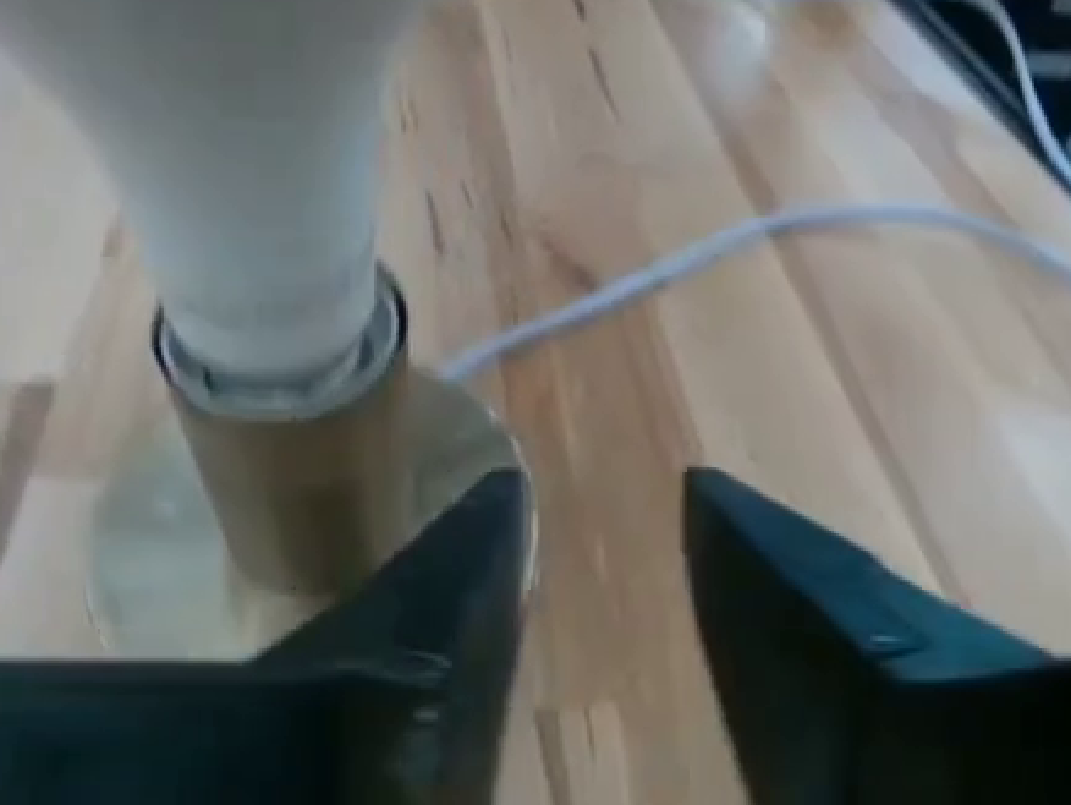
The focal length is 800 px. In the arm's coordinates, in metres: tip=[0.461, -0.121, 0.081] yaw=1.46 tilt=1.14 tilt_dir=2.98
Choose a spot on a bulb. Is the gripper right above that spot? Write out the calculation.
Bulb: at (206, 33)
Spot straight below the gripper: (547, 731)
Error right in the picture ~ -0.049 m
Error up in the picture ~ 0.014 m
Picture right, in the arm's axes = (cos(yaw), sin(yaw)) = (cos(1.46), sin(1.46)) = (0.111, 0.994)
Picture up, in the arm's axes = (-sin(yaw), cos(yaw)) = (-0.994, 0.111)
Move = error right * picture right + error up * picture up = -0.049 * (0.111, 0.994) + 0.014 * (-0.994, 0.111) = (-0.019, -0.047) m
Target = tip + move = (0.461, -0.121) + (-0.019, -0.047) = (0.442, -0.168) m
Length of the move = sqrt((-0.019)**2 + (-0.047)**2) = 0.051 m
Lined up (within 0.02 m)? 0.051 >= 0.02, so no
